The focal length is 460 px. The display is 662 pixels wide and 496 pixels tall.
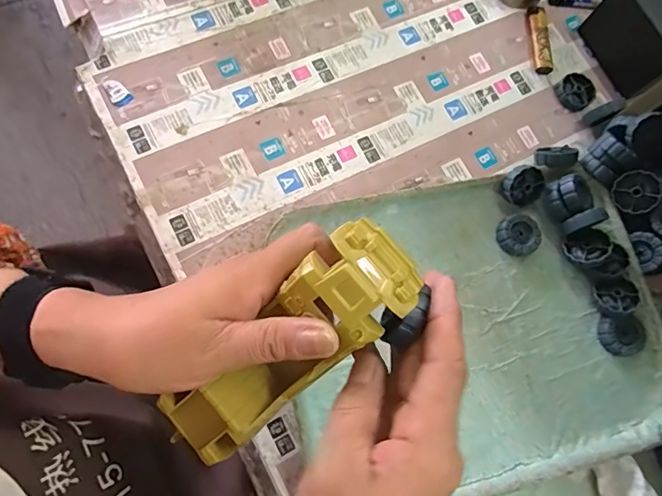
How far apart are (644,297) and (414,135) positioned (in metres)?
0.260

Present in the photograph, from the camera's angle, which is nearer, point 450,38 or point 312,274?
point 312,274

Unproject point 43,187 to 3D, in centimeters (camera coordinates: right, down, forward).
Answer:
(-74.5, -15.8, 120.3)

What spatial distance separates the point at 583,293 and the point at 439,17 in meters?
0.325

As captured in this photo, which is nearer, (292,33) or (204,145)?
(204,145)

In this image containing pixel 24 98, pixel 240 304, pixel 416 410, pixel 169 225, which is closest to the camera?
pixel 416 410

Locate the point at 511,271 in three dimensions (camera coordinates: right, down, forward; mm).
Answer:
(167, 22, 431)

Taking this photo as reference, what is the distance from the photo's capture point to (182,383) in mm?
231

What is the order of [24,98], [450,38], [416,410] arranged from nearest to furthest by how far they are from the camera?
[416,410] → [450,38] → [24,98]

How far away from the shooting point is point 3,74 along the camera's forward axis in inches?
47.38

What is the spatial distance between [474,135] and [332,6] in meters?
0.202

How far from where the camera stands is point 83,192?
4.007 feet

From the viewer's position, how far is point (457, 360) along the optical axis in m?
0.223

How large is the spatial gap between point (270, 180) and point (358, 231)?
0.705 feet

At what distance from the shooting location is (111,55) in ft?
1.451

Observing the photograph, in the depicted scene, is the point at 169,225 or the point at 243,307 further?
the point at 169,225

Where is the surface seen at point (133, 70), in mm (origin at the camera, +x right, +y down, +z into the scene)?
(-187, -169, 441)

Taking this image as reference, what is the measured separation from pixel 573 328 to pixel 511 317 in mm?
60

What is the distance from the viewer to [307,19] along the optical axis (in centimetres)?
48.2

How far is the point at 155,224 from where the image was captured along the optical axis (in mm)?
405

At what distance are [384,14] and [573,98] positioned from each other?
8.65 inches

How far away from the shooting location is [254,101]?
45.0 centimetres

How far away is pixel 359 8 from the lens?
49.4cm
